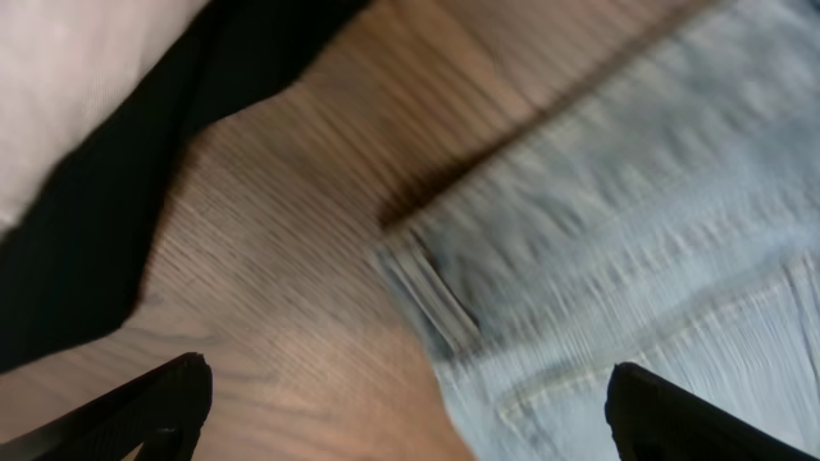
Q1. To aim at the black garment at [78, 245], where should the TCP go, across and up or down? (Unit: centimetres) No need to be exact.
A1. 12 centimetres left and 0 centimetres up to line up with the black garment at [78, 245].

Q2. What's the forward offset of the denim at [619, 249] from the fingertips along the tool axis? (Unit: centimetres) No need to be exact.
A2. Close to 8 centimetres.

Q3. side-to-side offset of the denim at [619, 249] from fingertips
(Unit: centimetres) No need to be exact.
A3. I'd say 8 centimetres right.

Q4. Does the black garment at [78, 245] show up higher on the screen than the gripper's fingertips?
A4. Yes.

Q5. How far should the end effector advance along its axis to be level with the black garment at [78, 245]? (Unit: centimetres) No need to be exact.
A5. Something like 6 centimetres.

